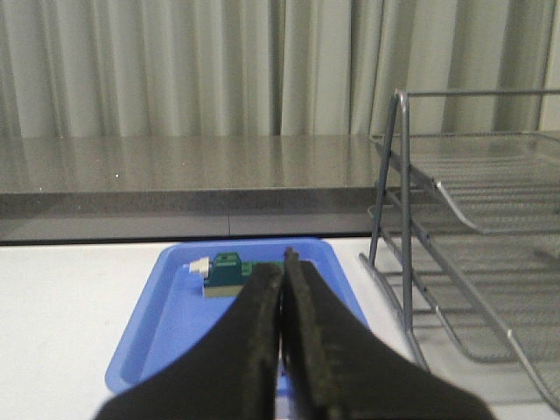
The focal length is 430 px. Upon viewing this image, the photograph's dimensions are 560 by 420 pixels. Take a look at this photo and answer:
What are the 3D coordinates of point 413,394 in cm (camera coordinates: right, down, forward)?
(1.9, 2.8, 6.0)

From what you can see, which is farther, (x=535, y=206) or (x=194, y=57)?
(x=194, y=57)

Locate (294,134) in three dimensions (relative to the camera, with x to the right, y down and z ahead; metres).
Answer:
(0.043, -0.174, 1.329)

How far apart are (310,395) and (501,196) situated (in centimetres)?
49.8

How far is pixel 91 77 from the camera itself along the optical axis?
1255mm

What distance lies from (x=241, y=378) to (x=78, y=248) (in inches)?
30.03

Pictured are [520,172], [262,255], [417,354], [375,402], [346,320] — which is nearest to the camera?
[375,402]

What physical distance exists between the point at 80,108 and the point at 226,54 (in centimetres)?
45.2

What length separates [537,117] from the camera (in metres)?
1.332

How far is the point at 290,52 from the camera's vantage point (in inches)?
48.95

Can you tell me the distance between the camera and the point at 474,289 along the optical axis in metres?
0.345

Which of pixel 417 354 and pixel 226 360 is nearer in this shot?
pixel 226 360

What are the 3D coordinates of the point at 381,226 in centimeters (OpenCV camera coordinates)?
(15.4, 5.4, 65.2)

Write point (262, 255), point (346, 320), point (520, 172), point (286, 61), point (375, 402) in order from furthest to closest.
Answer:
point (286, 61), point (262, 255), point (520, 172), point (346, 320), point (375, 402)

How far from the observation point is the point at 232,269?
572mm

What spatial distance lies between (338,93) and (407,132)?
2.783ft

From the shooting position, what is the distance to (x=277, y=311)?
4.12 inches

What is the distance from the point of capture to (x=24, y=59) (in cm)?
121.0

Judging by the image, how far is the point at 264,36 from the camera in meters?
1.223

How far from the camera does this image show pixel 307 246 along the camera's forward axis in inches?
26.94

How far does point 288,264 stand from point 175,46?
1217mm

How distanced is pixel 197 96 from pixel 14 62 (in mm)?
500

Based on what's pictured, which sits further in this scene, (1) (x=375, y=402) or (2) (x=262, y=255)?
(2) (x=262, y=255)
